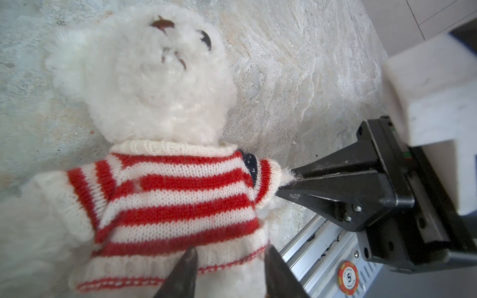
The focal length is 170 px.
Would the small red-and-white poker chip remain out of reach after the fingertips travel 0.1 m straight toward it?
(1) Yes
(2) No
1

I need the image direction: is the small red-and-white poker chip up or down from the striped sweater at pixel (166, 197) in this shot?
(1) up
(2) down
2

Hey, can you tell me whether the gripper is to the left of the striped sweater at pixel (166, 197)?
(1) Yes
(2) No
2

